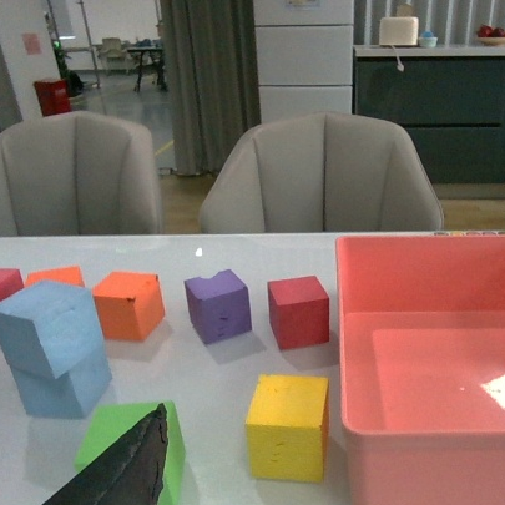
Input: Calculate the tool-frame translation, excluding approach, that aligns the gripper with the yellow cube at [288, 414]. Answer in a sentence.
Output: The gripper should go 27 mm to the left and 199 mm down.
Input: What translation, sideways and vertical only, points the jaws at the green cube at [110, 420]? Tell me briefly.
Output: 165 mm to the left and 198 mm down, roughly.
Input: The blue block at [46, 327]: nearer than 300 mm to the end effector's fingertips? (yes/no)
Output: No
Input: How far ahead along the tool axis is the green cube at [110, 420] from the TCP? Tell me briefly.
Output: Roughly 209 mm.
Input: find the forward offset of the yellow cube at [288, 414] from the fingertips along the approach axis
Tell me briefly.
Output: Still 217 mm.
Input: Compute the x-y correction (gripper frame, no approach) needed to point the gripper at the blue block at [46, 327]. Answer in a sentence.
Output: Move the gripper 234 mm to the left and 156 mm down.
